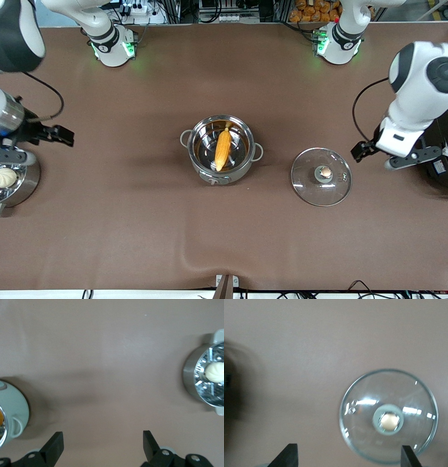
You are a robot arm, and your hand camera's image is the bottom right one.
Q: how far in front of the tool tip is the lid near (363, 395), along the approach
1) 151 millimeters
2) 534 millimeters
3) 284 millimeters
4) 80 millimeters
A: 3
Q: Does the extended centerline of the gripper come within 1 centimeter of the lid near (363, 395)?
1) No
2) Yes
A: 1
